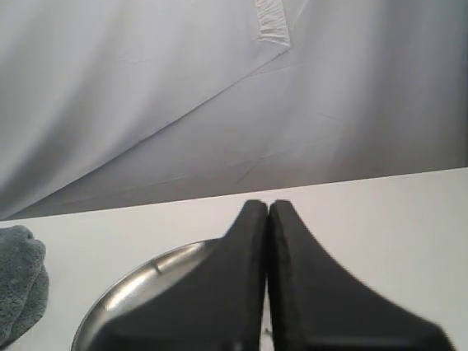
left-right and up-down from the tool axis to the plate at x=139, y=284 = left 148 millimetres and down 268 millimetres
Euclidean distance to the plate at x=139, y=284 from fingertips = 431 millimetres
